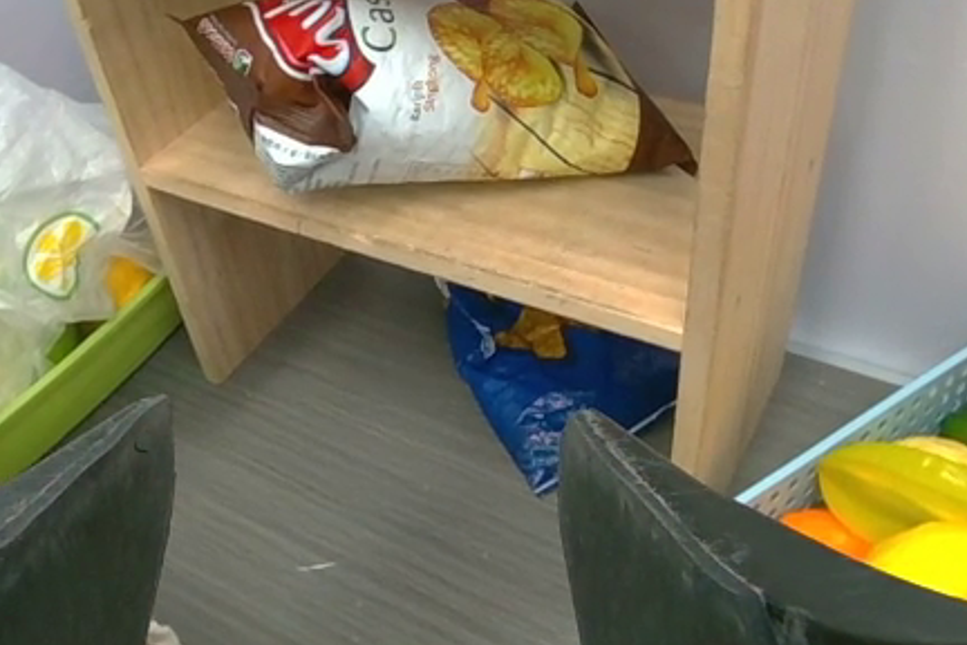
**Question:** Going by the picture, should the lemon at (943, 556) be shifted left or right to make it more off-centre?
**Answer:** right

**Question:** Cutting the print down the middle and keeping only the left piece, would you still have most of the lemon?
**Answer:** no

